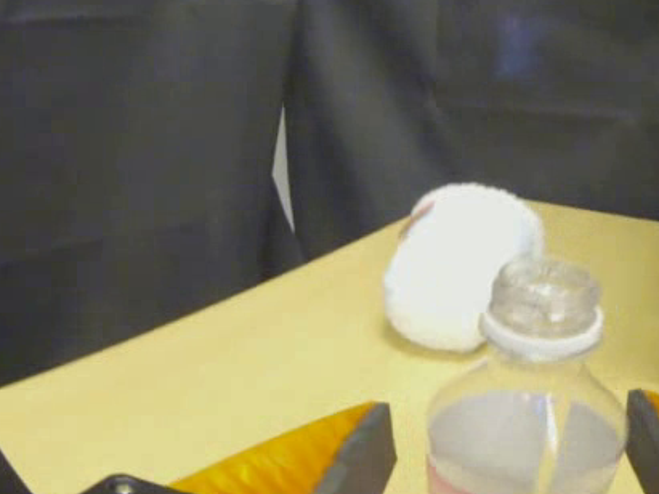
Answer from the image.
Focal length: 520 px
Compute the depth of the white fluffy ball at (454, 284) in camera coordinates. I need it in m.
0.443 m
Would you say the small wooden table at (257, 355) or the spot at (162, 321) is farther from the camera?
The spot at (162, 321)
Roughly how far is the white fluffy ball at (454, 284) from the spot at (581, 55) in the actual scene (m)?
0.575 m
